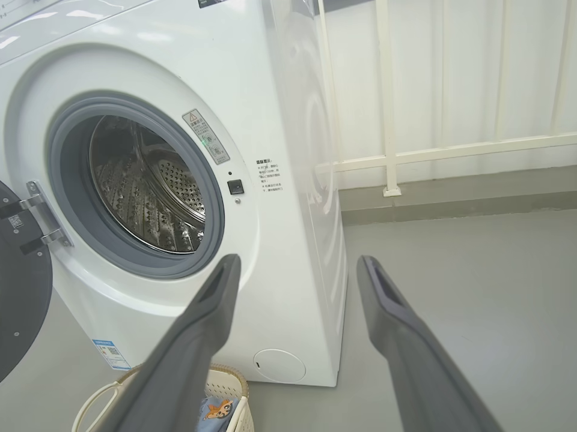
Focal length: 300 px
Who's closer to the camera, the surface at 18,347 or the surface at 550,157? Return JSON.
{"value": "surface at 18,347"}
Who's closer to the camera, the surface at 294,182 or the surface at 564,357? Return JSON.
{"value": "surface at 294,182"}
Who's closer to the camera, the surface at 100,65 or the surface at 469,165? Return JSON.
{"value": "surface at 100,65"}
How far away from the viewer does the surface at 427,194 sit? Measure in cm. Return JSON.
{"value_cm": 124.2}
